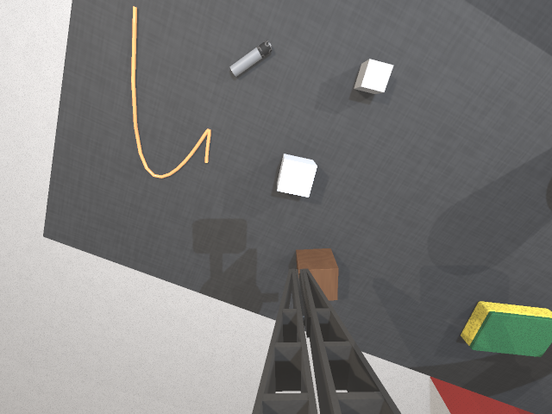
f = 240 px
Q: How far from the camera would you say the battery seen at [251, 58] is in cm?
A: 23.7cm
Q: Calculate the distance from point [135, 160] to the battery seen at [251, 58]. In cm, please.
A: 17.4cm
Q: Checking: how far is the block seen at [296, 175] from point [56, 39] in cm?
A: 128.2cm
Q: Pick the nearer of the block seen at [296, 175] and the sponge seen at [509, 329].
A: the block
Q: depth from camera for point [97, 324]
In cm, please.
A: 148.1cm
